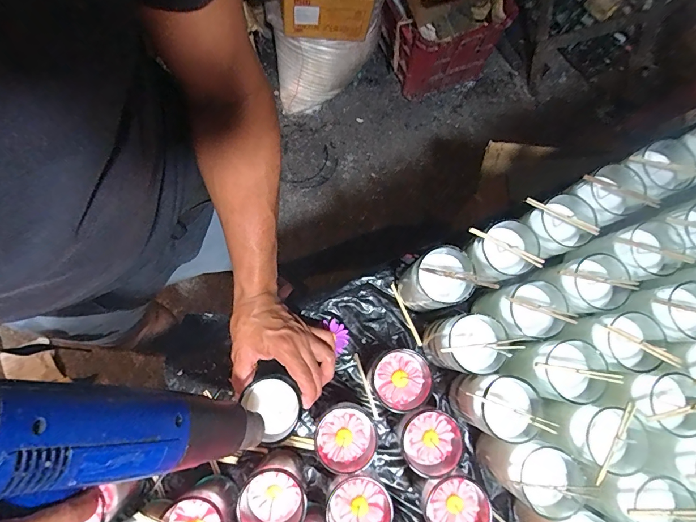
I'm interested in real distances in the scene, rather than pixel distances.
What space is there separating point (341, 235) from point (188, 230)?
83.5 centimetres

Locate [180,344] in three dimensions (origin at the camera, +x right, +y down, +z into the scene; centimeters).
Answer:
(-23.0, 11.5, 52.8)

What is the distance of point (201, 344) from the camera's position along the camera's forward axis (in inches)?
21.05

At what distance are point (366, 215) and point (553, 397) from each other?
0.940 meters

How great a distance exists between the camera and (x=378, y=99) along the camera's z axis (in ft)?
4.575

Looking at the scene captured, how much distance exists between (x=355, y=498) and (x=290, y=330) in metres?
0.197

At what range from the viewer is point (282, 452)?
0.496 meters

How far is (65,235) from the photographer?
273mm

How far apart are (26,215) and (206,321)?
33.1 centimetres

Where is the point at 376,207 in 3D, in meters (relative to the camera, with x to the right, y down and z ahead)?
(0.098, -0.182, 1.311)

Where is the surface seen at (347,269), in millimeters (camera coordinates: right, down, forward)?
(-2, 27, 1260)

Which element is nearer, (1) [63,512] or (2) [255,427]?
(1) [63,512]

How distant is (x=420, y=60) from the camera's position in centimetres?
122.0

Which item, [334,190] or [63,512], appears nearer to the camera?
[63,512]

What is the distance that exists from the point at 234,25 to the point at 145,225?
19.6cm

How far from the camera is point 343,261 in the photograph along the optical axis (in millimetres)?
1270

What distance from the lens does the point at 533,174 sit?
852 mm

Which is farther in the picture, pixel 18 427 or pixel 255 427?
pixel 255 427

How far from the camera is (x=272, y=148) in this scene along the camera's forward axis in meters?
0.394

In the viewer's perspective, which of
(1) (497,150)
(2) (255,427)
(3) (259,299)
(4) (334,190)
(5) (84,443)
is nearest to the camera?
(5) (84,443)

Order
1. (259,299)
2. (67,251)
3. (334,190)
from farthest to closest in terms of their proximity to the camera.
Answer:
(334,190) > (259,299) > (67,251)

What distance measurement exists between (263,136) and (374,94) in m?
1.141

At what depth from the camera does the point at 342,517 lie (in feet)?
1.398
